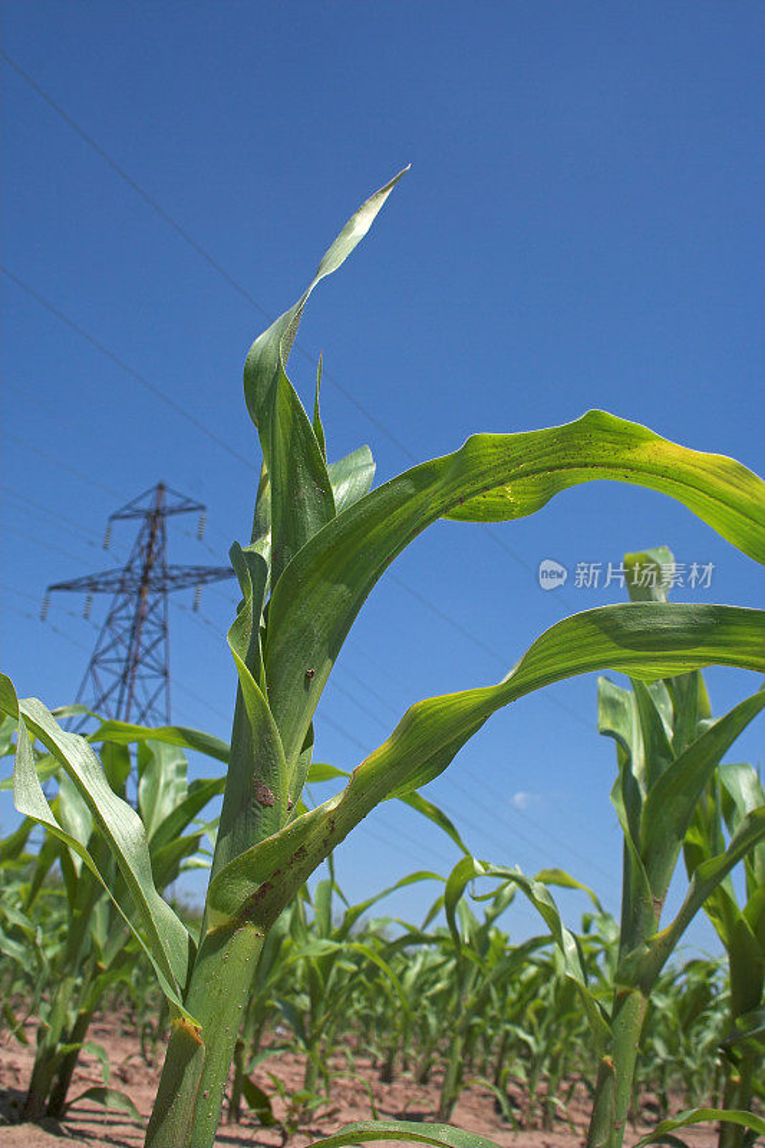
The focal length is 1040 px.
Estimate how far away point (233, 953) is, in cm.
47.6
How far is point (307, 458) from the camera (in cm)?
53.9
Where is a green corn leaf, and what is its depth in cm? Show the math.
Pixel: (290, 413)
Edge pixels: (273, 577), (402, 172)
Span in pixels = sqrt((402 - 273)^2 + (577 - 172)^2) = 425 px
Real span ≈ 22.0 cm
Distance = focal length * real span / span in pixels = 1040 * 22.0 / 425 = 53.8 cm
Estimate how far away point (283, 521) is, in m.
0.546
